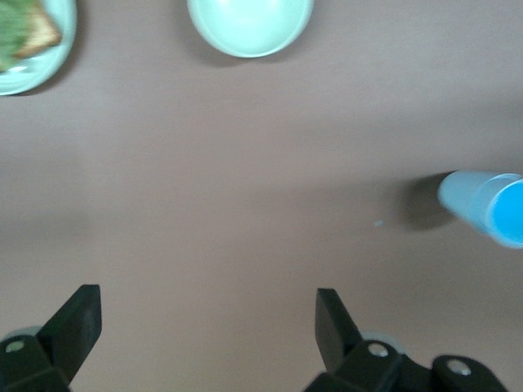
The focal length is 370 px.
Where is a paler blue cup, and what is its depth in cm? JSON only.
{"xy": [491, 201], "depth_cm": 40.9}
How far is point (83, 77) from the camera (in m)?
0.472
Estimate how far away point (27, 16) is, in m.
0.426
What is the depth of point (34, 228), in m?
0.507
